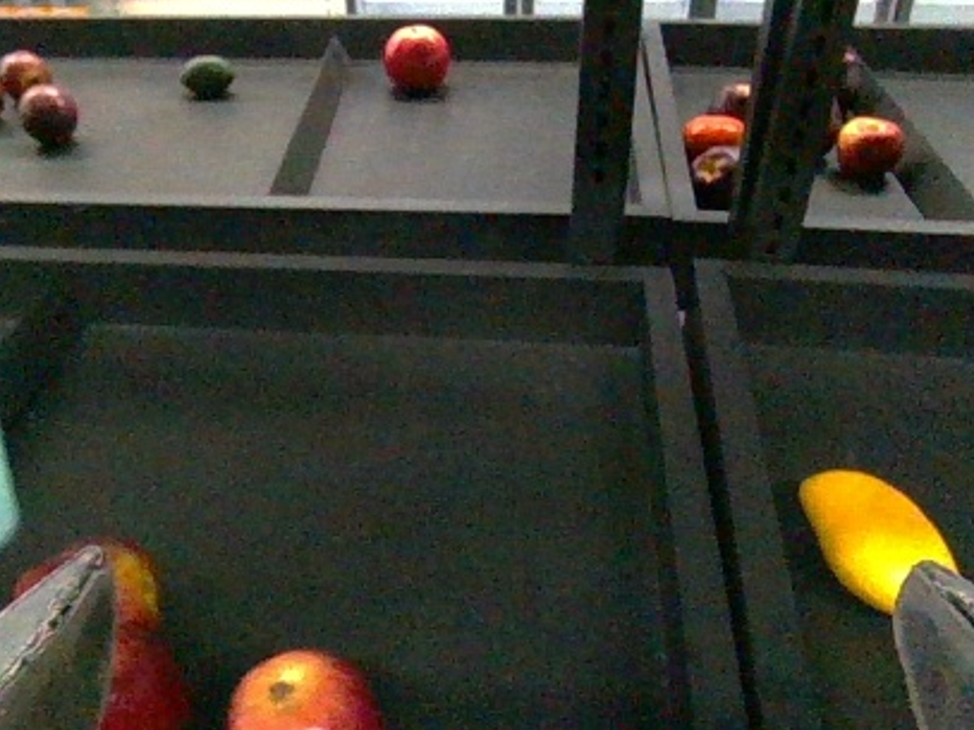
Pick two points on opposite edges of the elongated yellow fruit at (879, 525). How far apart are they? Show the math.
Physical span ≈ 6.8 cm
Edges: (825, 561), (913, 503)
Span in pixels = √((913 - 825)² + (561 - 503)²) = 105 px
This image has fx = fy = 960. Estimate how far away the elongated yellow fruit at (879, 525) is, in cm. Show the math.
Distance = focal length × physical span / span in pixels = 960 × 6.8 / 105 = 62.2 cm
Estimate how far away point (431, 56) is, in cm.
137.4
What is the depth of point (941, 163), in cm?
106.6
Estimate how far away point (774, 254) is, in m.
0.847
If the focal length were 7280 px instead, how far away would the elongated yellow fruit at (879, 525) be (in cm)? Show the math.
Distance = focal length × physical span / span in pixels = 7280 × 6.8 / 105 = 471.5 cm
